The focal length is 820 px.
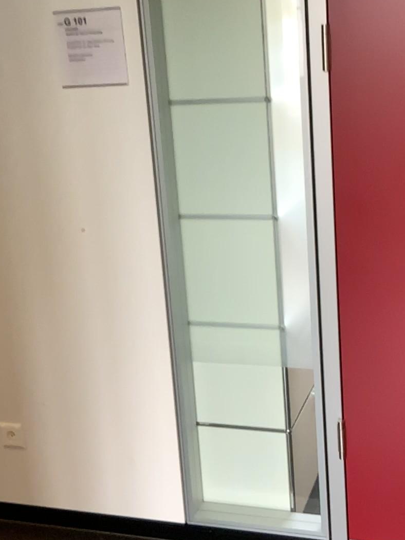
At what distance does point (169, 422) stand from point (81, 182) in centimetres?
80

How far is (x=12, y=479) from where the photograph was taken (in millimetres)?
2916

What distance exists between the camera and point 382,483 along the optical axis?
2446 mm

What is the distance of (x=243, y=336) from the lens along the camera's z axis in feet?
8.45

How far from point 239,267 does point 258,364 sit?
0.31 metres

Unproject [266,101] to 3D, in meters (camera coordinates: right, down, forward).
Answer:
(0.18, -0.48, 2.32)

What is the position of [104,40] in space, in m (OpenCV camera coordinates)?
(-0.28, -0.65, 2.32)

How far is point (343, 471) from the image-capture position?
2.46 metres

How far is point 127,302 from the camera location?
8.34 ft

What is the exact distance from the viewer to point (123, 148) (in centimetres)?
240

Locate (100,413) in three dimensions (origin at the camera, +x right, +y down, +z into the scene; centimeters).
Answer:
(-33, 46, 271)

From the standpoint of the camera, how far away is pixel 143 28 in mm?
2290

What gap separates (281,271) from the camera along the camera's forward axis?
2.43 m

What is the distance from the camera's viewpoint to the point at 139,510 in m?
2.78
